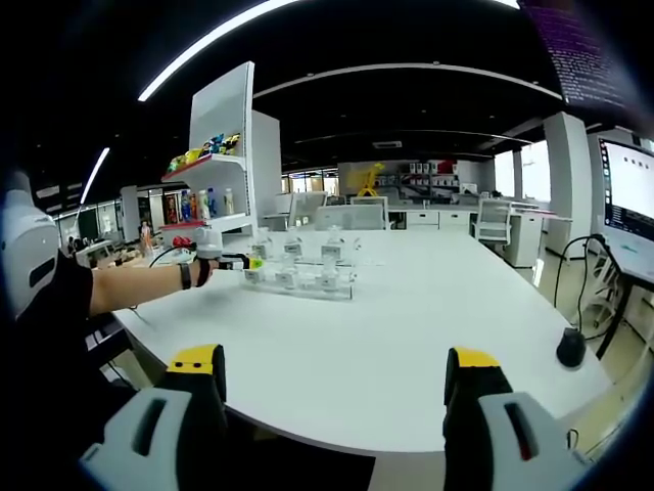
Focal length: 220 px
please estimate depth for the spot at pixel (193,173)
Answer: 119.3 cm
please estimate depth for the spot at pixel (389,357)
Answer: 29.5 cm
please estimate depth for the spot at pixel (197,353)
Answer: 8.4 cm
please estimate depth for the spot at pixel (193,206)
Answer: 115.7 cm
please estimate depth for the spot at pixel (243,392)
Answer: 22.9 cm
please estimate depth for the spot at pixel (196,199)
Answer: 106.8 cm
